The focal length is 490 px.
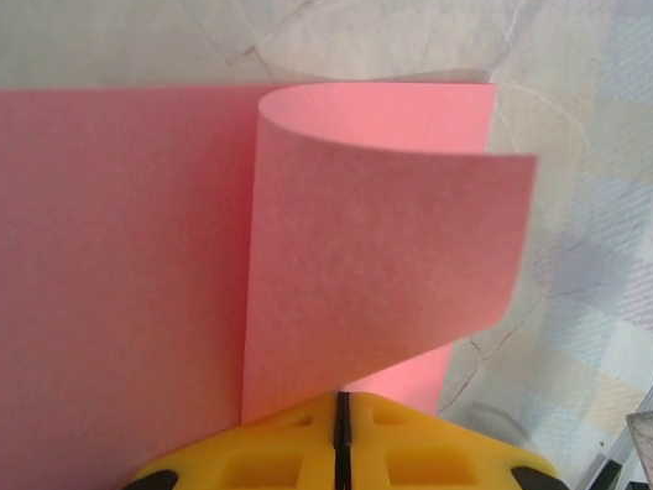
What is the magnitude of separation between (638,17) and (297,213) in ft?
0.440

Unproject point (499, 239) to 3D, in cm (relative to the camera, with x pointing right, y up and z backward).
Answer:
(4.3, 0.1, -12.0)

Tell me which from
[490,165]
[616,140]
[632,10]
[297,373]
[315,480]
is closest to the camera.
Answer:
[315,480]

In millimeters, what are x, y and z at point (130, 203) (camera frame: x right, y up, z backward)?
(-22, 5, -54)

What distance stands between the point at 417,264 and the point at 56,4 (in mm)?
73

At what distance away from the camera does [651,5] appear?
0.468 ft

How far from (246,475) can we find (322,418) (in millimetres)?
14

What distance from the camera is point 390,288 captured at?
0.093 metres

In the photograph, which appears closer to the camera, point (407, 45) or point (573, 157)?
point (407, 45)

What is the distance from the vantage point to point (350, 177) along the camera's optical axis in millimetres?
77

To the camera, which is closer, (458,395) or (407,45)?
(407,45)

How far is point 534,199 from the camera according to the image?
129mm

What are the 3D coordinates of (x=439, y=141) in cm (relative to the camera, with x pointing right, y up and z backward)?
(2.1, 1.9, -9.0)

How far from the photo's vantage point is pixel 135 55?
49mm

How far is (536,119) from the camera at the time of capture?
0.114 metres

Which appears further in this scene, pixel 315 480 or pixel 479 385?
pixel 479 385

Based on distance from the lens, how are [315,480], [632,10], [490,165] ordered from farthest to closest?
[632,10], [490,165], [315,480]

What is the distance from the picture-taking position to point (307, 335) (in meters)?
0.082

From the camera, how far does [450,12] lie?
80 mm

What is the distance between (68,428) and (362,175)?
53 millimetres

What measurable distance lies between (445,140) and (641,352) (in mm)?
350

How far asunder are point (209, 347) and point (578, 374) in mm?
220

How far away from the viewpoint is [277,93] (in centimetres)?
6.2
